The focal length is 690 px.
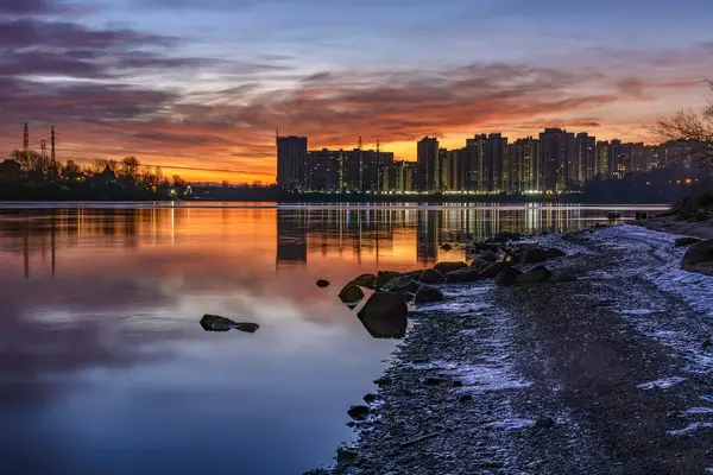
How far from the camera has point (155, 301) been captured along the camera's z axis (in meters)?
24.1

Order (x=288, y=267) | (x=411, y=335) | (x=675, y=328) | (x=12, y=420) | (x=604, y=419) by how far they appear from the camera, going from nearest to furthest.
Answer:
(x=604, y=419) → (x=12, y=420) → (x=675, y=328) → (x=411, y=335) → (x=288, y=267)

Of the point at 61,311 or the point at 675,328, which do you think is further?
the point at 61,311

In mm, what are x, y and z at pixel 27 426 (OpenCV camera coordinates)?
(-5198, 2999, 10875)

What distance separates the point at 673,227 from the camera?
43.1 m

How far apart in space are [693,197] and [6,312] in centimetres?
4843

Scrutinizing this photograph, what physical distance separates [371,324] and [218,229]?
58337 millimetres

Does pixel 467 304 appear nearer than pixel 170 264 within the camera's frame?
Yes

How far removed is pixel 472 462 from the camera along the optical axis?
8.20 meters

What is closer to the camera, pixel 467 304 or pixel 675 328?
pixel 675 328

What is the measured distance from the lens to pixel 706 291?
17297 mm

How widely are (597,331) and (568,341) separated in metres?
0.89

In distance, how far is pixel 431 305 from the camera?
68.0 ft

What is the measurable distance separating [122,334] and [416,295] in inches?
353

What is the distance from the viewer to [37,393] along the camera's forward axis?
41.5 ft

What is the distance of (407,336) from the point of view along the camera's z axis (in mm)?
16641

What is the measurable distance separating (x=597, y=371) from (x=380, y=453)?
14.7 feet

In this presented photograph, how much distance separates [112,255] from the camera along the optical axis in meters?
41.6

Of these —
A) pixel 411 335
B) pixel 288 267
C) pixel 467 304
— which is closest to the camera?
pixel 411 335

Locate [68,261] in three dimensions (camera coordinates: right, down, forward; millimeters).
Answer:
(-15669, 1325, 37375)

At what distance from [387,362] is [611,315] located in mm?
5598

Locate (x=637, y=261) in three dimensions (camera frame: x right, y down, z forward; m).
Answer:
(10.87, 0.94, 26.59)

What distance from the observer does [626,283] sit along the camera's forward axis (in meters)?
21.2
